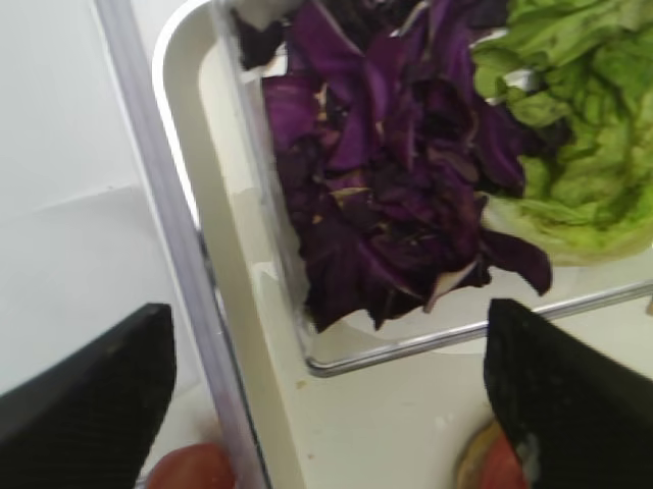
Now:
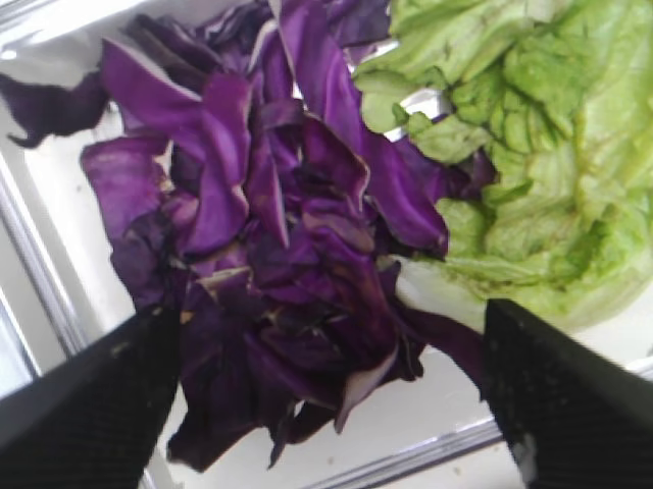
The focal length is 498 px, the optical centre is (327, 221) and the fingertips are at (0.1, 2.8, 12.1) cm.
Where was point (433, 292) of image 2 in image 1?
[508, 222]
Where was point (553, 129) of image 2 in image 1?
[621, 110]
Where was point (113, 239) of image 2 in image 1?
[279, 151]
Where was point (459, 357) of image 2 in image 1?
[525, 268]
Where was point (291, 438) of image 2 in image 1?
[390, 315]
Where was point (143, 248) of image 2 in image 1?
[302, 160]
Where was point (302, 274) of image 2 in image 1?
[410, 198]
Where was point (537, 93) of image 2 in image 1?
[617, 80]
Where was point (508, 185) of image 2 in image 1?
[580, 147]
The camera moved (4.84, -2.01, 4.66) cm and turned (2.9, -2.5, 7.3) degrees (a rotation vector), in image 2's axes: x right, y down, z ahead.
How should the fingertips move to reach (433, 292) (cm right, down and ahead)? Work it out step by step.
Match in image 1: (508, 222)
Lens distortion: small
Without the rotation = (508, 222) rotated by (-2.9, 2.5, -7.3) degrees = (533, 223)
Shift in x = 533 - 433 = 100 px
Pixels from centre = 533 - 327 = 206 px
Depth = (focal length × move right - pixels from centre × move ahead) / shift = (498 × 4.84 - 206 × 4.66) / 100 = (2410.32 - 959.96) / 100 = 1450.36 / 100 = 14.5 cm
Right of the camera = (x - centre x) × depth / focal length = (433 - 327) × 14.5 / 498 = 3.1 cm
Down from the camera = (y - centre y) × depth / focal length = (292 - 221) × 14.5 / 498 = 2.1 cm
From the fingertips = (right, down, depth) - fingertips = (3.1, 2.1, 14.5) - (0.1, 2.8, 12.1) = (3.0, -0.7, 2.4) cm
Between the fingers? no
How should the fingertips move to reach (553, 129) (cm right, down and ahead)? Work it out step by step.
Match in image 1: (621, 110)
Lens distortion: small
Without the rotation = (621, 110) rotated by (-2.9, 2.5, -7.3) degrees = (632, 95)
Shift in x = 632 - 553 = 79 px
Pixels from centre = 632 - 327 = 305 px
Depth = (focal length × move right - pixels from centre × move ahead) / shift = (498 × 4.84 - 305 × 4.66) / 79 = (2410.32 - 1421.3) / 79 = 989.02 / 79 = 12.5 cm
Right of the camera = (x - centre x) × depth / focal length = (553 - 327) × 12.5 / 498 = 5.7 cm
Down from the camera = (y - centre y) × depth / focal length = (129 - 221) × 12.5 / 498 = -2.3 cm
From the fingertips = (right, down, depth) - fingertips = (5.7, -2.3, 12.5) - (0.1, 2.8, 12.1) = (5.6, -5.1, 0.4) cm
Between the fingers? no
